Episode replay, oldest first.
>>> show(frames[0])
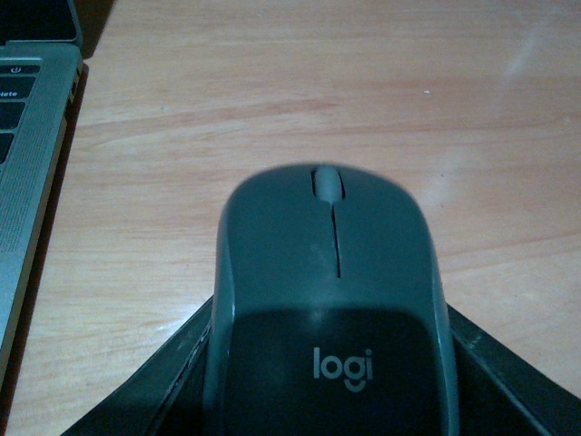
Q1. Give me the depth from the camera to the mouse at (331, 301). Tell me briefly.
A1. Depth: 7.5 centimeters.

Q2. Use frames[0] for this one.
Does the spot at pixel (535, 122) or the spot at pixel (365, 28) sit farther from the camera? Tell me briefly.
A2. The spot at pixel (365, 28) is further away.

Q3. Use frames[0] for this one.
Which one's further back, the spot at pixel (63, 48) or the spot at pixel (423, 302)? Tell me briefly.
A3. The spot at pixel (63, 48), I'd say.

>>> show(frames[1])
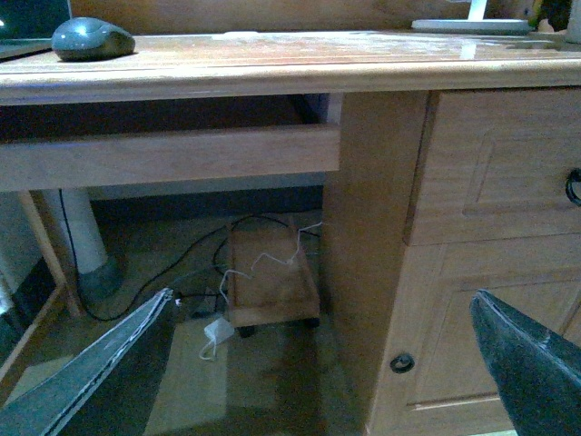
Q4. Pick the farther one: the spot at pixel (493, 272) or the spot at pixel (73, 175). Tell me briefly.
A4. The spot at pixel (493, 272), by depth.

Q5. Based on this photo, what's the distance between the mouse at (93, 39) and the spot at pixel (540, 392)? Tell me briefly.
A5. Roughly 45.7 centimeters in a straight line.

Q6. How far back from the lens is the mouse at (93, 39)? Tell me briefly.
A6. It's about 37.5 centimeters away.

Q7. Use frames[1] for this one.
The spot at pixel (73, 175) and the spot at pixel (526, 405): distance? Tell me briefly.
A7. Just about 37.4 centimeters.

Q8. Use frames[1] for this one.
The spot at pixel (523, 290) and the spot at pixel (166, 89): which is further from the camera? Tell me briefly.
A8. That's the spot at pixel (523, 290).

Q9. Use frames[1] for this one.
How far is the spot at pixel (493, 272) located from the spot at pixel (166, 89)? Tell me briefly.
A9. My estimate is 48.6 centimeters.

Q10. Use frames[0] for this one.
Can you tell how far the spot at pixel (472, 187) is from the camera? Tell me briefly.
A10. About 17.0 centimeters.

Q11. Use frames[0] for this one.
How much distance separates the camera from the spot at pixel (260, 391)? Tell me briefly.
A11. It's about 6.8 centimeters away.

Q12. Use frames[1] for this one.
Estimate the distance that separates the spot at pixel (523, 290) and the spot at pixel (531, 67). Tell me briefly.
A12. About 33.9 centimeters, straight-line.

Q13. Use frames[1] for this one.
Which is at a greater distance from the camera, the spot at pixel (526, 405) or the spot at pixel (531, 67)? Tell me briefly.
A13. It's the spot at pixel (531, 67).

